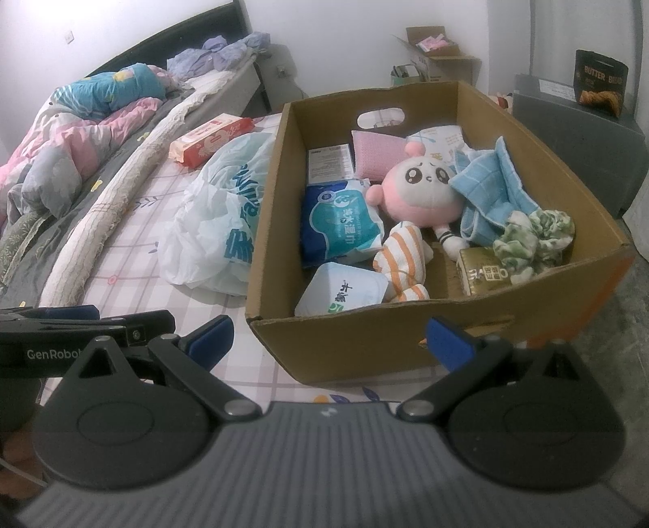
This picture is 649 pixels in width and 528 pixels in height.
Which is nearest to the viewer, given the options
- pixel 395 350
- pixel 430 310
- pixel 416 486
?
pixel 416 486

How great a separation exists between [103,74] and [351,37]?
1.492 meters

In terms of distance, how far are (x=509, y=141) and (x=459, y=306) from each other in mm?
257

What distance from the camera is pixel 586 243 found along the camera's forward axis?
199mm

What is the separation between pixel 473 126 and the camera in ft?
1.307

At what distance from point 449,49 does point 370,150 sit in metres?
1.512

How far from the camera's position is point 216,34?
1503 mm

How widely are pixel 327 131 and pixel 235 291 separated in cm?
30.1

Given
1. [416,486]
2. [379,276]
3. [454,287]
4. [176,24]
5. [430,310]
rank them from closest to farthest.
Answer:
[416,486] → [430,310] → [379,276] → [454,287] → [176,24]

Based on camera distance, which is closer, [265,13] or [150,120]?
[150,120]

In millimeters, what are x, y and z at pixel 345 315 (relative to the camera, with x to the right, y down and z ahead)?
(8, 37, 174)

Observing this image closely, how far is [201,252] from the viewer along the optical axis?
11.07 inches

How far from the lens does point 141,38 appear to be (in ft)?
4.912

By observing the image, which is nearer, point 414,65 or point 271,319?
point 271,319

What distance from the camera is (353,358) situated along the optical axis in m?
0.217

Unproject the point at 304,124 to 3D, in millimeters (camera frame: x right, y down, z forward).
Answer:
(-44, -206, 459)

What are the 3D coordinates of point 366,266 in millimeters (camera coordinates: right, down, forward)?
(36, 15, 311)

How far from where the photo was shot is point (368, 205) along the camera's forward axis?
1.075 ft

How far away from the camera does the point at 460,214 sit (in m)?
0.323

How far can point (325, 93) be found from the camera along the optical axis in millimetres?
1920

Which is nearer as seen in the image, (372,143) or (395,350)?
(395,350)

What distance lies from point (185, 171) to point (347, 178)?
406mm

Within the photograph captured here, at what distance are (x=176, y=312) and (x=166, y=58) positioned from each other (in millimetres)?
2130
